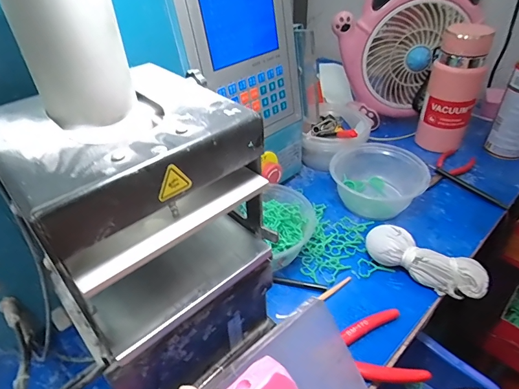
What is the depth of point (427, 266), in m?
0.413
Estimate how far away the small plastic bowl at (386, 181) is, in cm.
53.5
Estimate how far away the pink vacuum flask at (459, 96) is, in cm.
61.0
